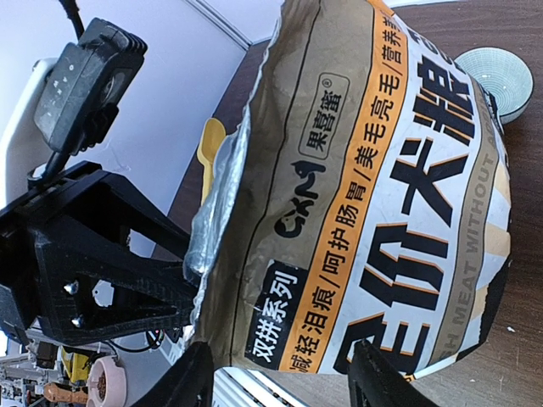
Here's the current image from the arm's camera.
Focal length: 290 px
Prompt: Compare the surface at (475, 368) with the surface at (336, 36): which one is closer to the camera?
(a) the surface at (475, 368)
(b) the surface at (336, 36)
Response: b

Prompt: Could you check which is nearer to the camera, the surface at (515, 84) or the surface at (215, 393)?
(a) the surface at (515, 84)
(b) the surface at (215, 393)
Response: a

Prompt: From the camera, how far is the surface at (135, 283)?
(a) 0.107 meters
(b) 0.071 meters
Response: a

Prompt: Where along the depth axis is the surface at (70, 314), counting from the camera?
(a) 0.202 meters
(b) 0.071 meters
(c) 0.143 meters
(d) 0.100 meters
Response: d

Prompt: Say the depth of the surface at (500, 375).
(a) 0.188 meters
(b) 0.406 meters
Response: a

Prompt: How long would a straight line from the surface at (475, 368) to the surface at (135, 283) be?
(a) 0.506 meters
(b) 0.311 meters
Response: b

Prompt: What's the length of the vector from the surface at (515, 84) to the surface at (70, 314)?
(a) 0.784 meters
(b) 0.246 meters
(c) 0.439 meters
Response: c

